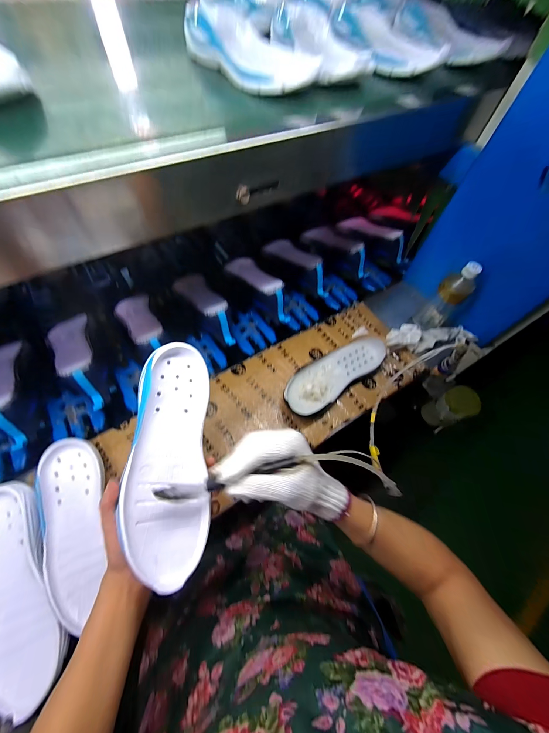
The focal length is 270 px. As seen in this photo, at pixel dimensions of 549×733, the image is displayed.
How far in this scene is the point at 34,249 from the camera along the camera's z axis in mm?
499

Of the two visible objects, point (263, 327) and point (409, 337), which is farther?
point (263, 327)

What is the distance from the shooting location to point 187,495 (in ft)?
0.96

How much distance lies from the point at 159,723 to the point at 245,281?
2.430 feet

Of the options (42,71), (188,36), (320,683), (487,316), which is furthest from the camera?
(42,71)

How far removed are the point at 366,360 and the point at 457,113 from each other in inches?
21.10

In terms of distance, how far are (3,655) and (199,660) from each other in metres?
0.25

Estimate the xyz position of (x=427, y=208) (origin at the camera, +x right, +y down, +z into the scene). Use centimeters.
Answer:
(39.5, -40.9, 70.3)

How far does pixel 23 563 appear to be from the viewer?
398 millimetres

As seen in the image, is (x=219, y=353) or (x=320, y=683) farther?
(x=219, y=353)

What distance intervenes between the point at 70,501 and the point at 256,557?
1.043 feet

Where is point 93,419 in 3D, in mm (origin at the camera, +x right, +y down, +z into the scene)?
(-373, 110, 562)

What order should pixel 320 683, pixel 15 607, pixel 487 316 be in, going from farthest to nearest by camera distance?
pixel 487 316 > pixel 15 607 > pixel 320 683

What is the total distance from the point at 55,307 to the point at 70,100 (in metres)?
0.82

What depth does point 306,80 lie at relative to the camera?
1.222 ft

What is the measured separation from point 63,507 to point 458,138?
1.01 m

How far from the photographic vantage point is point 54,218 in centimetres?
49.6

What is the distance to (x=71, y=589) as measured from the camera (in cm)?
38.0

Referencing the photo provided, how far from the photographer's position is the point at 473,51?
51.7 cm

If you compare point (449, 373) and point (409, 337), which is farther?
point (449, 373)

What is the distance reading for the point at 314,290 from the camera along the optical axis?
2.357 ft

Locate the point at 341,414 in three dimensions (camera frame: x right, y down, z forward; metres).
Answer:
(0.141, 0.101, 0.573)

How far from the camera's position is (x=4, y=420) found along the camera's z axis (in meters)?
0.46
